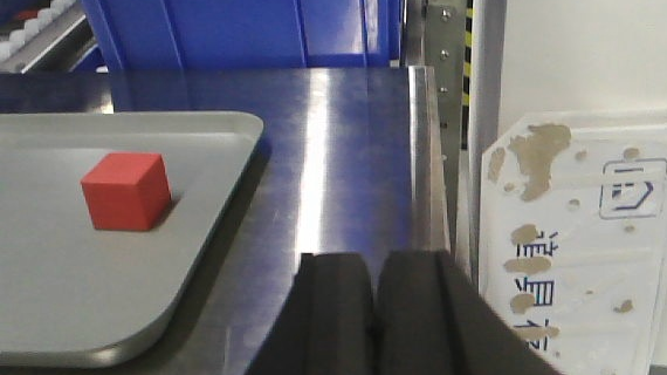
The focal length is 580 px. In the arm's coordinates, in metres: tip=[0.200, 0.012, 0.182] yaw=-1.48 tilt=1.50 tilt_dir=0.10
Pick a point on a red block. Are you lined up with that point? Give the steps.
Red block: pixel (126, 190)
Where the gripper would land if lowered straight down: (375, 274)
Error right in the image ≈ -0.152 m
Error up in the image ≈ 0.200 m
Image right, in the arm's axes = (cos(yaw), sin(yaw)) = (cos(-1.48), sin(-1.48)) = (0.091, -0.996)
Image up, in the arm's axes = (-sin(yaw), cos(yaw)) = (0.996, 0.091)
Move = error right · image right + error up · image up = -0.152 · (0.091, -0.996) + 0.200 · (0.996, 0.091) = (0.185, 0.170) m
Target = tip + move = (0.200, 0.012) + (0.185, 0.170) = (0.385, 0.182) m
Distance to move = √(0.185² + 0.170²) = 0.251 m
Lined up (within 0.02 m)? 0.251 ≥ 0.02, so no
